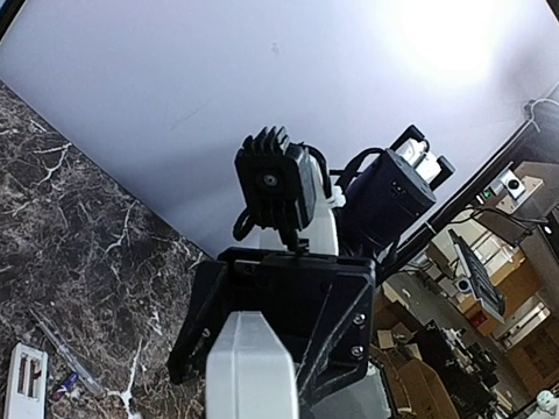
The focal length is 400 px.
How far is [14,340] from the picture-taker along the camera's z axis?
337mm

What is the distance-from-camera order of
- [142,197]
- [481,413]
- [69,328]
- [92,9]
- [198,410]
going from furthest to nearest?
[481,413] → [142,197] → [92,9] → [198,410] → [69,328]

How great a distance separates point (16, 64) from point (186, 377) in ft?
2.73

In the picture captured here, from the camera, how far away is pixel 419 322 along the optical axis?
143.54 inches

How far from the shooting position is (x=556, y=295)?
17.089 feet

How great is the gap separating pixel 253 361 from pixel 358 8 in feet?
2.51

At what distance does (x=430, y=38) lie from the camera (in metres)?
0.71

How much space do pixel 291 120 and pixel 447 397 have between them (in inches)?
83.95

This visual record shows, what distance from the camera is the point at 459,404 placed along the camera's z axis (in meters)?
3.18

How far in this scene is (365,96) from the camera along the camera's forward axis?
0.76 metres

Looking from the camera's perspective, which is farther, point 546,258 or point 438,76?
point 546,258

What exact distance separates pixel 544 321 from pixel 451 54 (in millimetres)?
6200

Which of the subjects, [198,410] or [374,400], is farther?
[374,400]

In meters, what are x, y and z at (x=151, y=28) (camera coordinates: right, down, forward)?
(-0.243, -0.353, 0.694)

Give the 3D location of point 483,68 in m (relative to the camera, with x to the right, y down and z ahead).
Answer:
(0.436, -0.294, 0.735)

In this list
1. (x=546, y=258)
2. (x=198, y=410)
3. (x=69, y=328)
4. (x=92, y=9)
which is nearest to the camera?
(x=69, y=328)

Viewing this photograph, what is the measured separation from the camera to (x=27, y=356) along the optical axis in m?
0.32

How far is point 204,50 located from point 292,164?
60.6cm

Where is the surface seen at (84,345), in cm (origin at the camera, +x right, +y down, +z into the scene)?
(-22.5, 16.0, 41.0)

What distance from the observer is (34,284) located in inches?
16.19

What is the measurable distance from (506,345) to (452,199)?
5958mm

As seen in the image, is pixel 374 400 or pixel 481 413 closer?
pixel 374 400

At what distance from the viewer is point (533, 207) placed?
72.6cm
